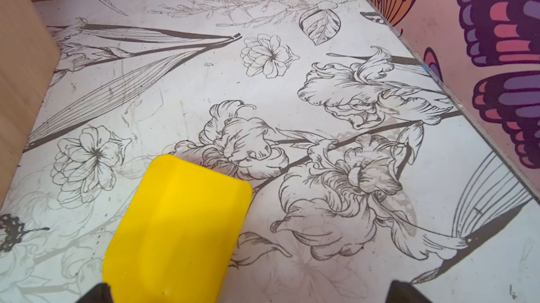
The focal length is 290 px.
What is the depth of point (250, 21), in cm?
31.8
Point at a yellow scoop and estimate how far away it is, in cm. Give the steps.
Location: (167, 256)
Endpoints: (107, 250), (219, 289)
Span in the image = √((219 - 107)² + (289 - 250)²) = 119 px
Real span ≈ 6.6 cm
Depth = focal length · real span / span in the image = 290 · 6.6 / 119 = 16.1 cm
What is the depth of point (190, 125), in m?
0.230
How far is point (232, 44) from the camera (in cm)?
29.4
